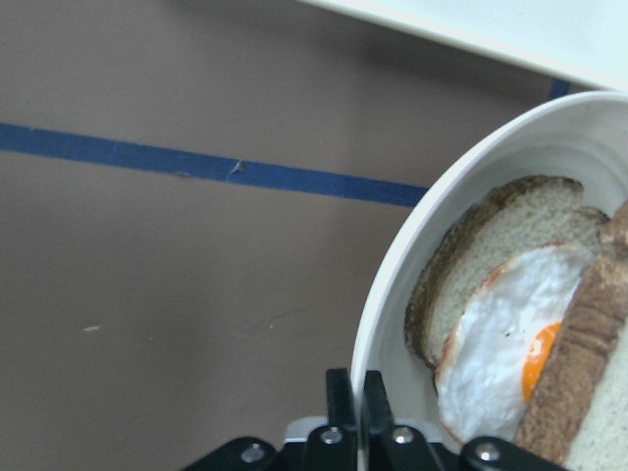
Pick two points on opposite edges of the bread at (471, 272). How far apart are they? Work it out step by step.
True size: about 9.0 cm
Edges: (405, 319), (582, 194)
Apparent size = sqrt((582 - 405)^2 + (319 - 194)^2) = 217 px
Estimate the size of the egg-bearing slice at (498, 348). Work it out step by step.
True size: about 8.5 cm
Edges: (458, 439), (543, 247)
Apparent size = sqrt((543 - 458)^2 + (439 - 247)^2) = 210 px
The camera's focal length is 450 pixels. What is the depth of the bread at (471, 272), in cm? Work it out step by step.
Distance = focal length * true size / apparent size = 450 * 9.0 / 217 = 18.7 cm
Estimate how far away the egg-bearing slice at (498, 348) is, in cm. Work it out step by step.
Distance = focal length * true size / apparent size = 450 * 8.5 / 210 = 18.2 cm
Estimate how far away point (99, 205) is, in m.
0.179
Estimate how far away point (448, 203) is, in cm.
17.8
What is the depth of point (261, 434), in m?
0.220
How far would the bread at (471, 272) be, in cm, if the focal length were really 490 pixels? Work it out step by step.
Distance = focal length * true size / apparent size = 490 * 9.0 / 217 = 20.3 cm
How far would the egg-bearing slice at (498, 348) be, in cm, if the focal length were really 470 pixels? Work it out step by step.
Distance = focal length * true size / apparent size = 470 * 8.5 / 210 = 19.0 cm
